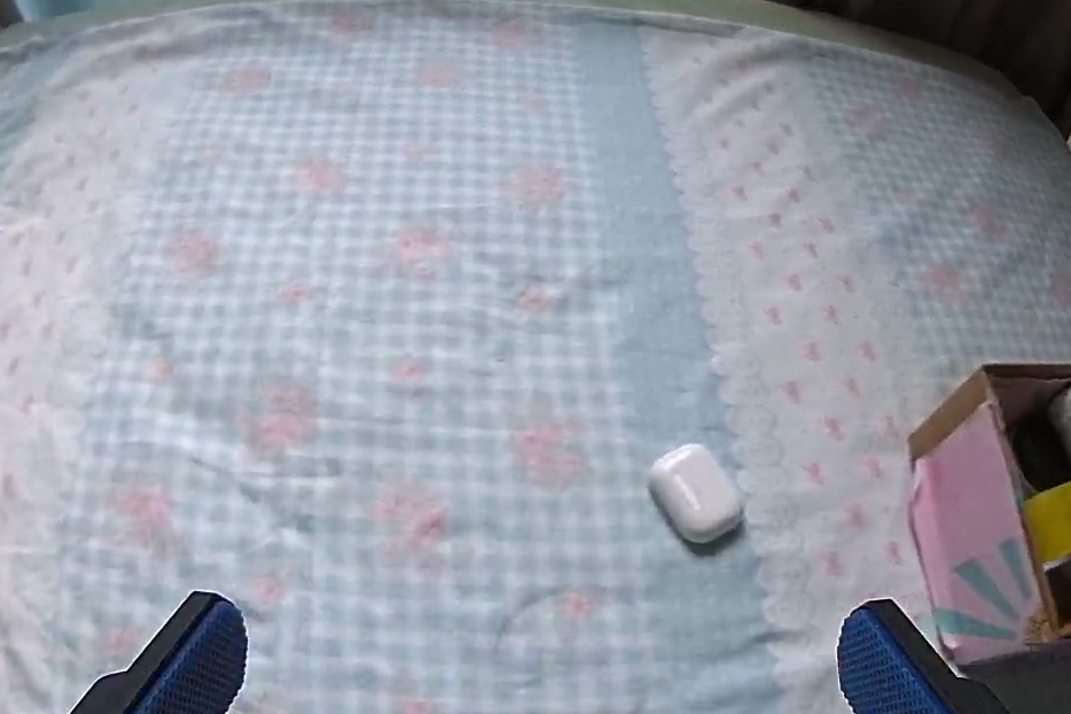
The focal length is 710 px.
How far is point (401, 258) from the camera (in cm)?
48.3
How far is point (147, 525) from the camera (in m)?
0.370
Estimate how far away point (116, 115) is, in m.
0.528
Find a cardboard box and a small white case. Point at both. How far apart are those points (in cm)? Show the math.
Cardboard box: pixel (993, 597), depth ≈ 35.2 cm
Small white case: pixel (688, 482), depth ≈ 41.3 cm
Offset across the image ≈ 19.7 cm
Depth offset = 41.3 − 35.2 = 6.1 cm
Distance = √(offset across the image² + depth offset²) = √(19.7² + 6.1²) = 20.6 cm
